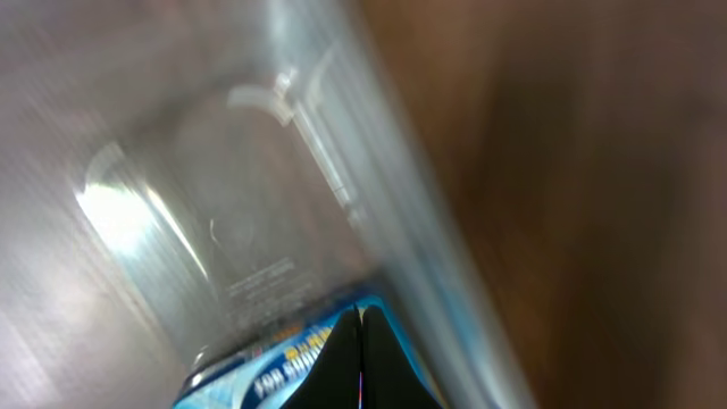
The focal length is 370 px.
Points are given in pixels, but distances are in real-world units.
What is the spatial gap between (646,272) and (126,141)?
1.002 feet

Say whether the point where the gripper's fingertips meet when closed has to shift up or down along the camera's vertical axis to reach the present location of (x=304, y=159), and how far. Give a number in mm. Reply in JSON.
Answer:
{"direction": "up", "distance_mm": 57}

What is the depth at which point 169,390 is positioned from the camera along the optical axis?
0.598 feet

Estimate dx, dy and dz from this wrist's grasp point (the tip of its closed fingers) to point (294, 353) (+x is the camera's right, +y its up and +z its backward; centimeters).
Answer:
(-3.0, -3.5, -7.4)

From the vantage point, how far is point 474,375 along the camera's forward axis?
214 mm

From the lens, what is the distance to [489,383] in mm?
217

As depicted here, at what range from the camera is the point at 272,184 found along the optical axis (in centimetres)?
18.3

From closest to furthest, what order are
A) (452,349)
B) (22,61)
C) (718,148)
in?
(22,61)
(452,349)
(718,148)

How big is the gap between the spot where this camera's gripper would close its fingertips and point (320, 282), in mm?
100

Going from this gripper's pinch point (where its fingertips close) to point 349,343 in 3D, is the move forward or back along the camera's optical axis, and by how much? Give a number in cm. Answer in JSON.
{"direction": "back", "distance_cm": 2.2}

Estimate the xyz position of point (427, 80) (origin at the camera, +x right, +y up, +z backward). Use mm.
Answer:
(36, 65, -194)

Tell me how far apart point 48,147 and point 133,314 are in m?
0.085

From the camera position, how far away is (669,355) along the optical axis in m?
0.241

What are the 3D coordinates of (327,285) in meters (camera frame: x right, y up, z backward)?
(-0.017, -0.043, -0.193)

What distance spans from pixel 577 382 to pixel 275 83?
0.251 m

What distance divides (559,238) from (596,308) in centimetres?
5.4

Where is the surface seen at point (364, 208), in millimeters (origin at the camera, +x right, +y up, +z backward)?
(2, -3, -193)

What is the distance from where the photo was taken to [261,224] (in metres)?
0.184

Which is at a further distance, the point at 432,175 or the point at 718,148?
the point at 718,148

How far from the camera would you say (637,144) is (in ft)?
0.728

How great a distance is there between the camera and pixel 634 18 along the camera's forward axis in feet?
0.702

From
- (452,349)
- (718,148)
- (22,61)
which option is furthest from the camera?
(718,148)

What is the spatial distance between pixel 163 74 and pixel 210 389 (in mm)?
146

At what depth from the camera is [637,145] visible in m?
0.222

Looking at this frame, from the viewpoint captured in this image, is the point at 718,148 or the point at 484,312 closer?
the point at 484,312

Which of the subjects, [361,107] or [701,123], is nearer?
[361,107]

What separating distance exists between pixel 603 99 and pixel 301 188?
0.183 metres
